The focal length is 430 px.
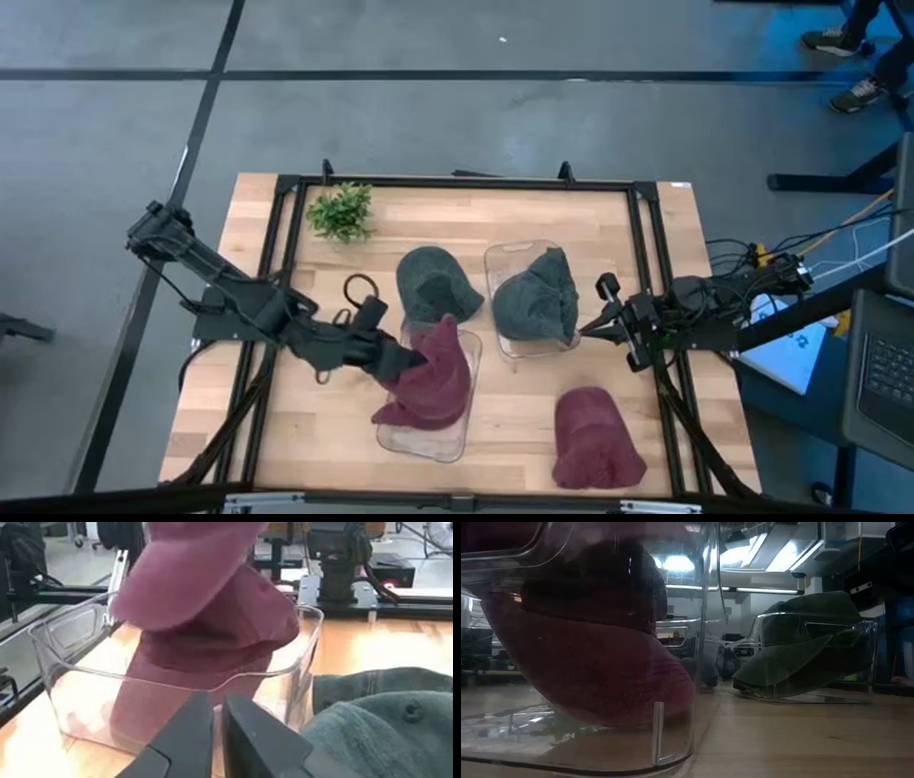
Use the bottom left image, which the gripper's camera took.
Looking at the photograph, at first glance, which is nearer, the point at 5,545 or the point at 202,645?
the point at 202,645

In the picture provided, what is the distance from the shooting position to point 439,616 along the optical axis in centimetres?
74.2

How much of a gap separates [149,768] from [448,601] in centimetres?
80.3

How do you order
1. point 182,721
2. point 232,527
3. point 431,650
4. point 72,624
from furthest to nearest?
point 431,650
point 72,624
point 232,527
point 182,721

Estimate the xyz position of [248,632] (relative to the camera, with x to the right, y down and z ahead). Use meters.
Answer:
(0.018, -0.015, 0.380)

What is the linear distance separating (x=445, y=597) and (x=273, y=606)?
1.678 feet

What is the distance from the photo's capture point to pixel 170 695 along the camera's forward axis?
34.5cm

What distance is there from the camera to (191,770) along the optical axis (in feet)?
0.218

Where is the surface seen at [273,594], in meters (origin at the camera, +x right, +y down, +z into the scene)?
(0.040, -0.049, 0.397)

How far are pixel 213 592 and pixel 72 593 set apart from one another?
0.555 meters

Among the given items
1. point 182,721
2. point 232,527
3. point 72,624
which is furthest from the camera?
point 72,624

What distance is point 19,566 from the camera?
79.7 cm

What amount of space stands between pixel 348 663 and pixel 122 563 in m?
0.438

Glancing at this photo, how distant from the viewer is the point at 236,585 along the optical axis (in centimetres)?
37.6

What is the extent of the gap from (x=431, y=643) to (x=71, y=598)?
0.619 meters

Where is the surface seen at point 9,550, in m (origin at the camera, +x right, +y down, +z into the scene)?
(-0.416, -0.190, 0.779)

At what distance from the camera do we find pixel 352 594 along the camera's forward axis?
76.3cm

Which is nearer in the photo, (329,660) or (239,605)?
(239,605)

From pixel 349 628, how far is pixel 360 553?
0.124 meters

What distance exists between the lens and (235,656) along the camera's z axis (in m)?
0.382

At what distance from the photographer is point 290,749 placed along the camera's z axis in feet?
0.246

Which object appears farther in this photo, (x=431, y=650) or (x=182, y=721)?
(x=431, y=650)

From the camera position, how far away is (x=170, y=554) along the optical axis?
13.49 inches
